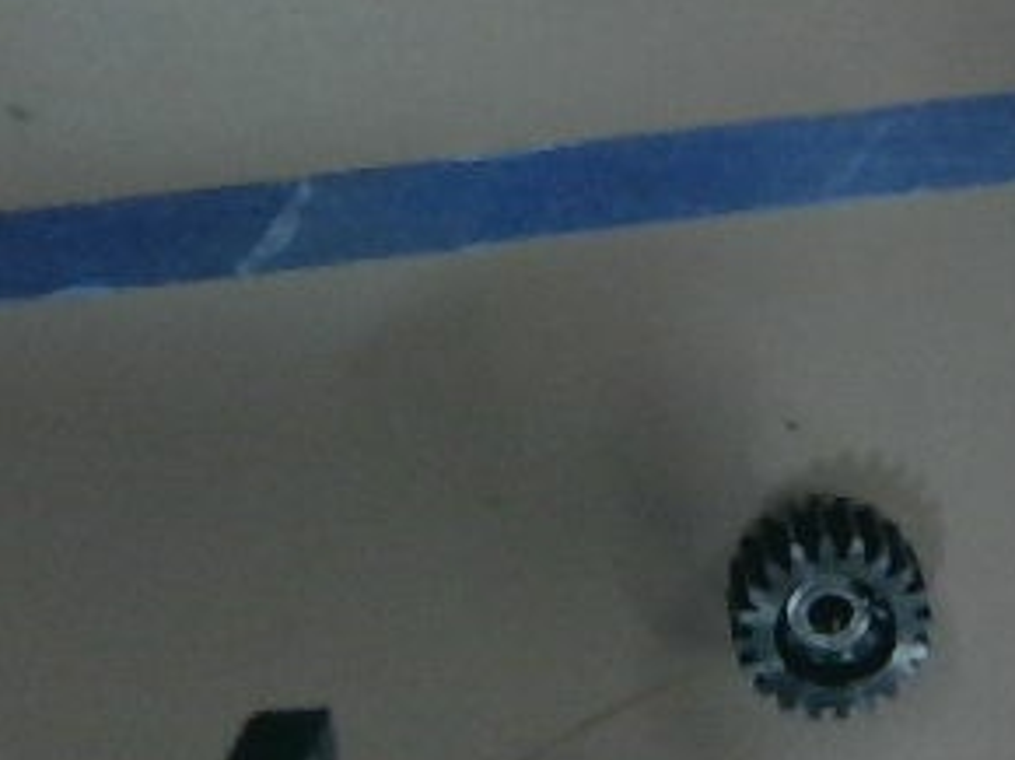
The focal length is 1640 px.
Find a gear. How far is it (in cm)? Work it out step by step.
Location: (827, 583)
Edge pixels: (736, 638), (922, 576)
Apparent size = √((922 − 736)² + (638 − 576)²) = 196 px
Actual size ≈ 2.3 cm
Distance from the camera = focal length × actual size ÷ apparent size = 1640 × 2.3 ÷ 196 = 19.2 cm
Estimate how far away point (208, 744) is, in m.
0.19
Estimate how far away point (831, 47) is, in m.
0.17
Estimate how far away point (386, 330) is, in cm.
18.0
